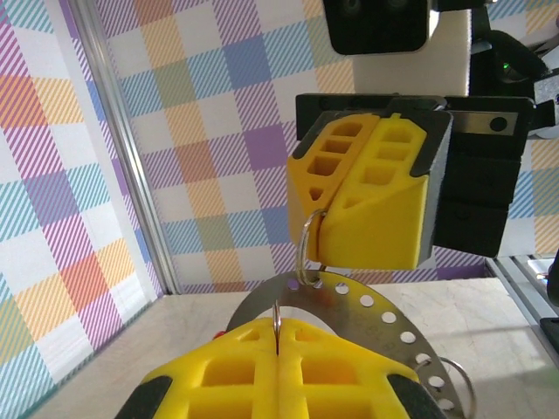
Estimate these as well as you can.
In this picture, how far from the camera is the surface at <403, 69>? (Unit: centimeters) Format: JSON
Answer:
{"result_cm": 15.4}
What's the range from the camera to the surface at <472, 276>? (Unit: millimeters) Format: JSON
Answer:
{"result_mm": 687}
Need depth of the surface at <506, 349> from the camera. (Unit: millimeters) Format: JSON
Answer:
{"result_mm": 436}
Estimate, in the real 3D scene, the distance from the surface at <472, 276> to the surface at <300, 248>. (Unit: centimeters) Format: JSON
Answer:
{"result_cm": 71.2}
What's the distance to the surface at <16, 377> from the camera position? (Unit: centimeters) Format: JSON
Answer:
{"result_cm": 53.6}
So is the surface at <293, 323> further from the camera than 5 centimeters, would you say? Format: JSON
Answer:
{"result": true}
